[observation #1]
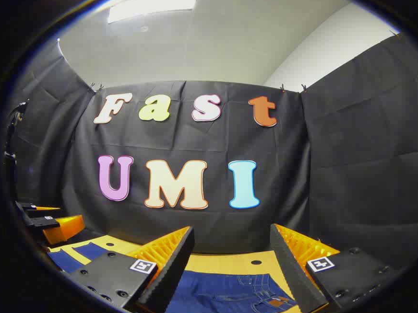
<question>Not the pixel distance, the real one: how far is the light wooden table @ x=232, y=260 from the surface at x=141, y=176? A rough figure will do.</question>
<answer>About 70 cm apart.</answer>
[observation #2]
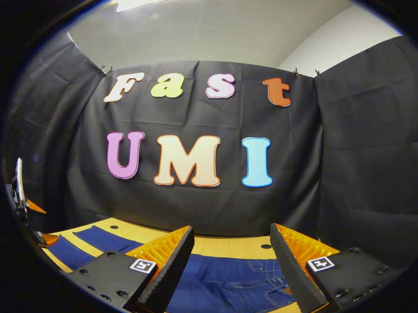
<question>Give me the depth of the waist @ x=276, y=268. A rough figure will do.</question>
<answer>That's 37 cm.</answer>
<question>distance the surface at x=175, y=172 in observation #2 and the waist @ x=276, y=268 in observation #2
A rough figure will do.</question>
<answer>approx 66 cm</answer>
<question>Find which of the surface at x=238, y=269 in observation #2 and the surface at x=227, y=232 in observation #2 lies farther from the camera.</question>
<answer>The surface at x=227, y=232 in observation #2 is further.</answer>
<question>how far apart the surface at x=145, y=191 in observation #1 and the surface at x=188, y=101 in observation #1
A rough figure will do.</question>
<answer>66 cm or so.</answer>
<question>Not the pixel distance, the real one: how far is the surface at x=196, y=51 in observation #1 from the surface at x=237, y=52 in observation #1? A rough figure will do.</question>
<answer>Just about 52 cm.</answer>
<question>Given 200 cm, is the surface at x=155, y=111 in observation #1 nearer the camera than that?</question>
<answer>Yes</answer>
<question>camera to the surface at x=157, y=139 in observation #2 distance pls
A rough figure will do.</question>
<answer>78 cm or so.</answer>
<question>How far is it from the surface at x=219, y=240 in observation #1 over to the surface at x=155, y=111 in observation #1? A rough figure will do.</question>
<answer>Roughly 90 cm.</answer>
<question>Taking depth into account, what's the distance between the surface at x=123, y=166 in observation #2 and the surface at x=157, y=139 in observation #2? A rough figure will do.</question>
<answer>About 26 cm, straight-line.</answer>
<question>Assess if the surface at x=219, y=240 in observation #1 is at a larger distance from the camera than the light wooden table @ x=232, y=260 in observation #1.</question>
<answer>Yes</answer>
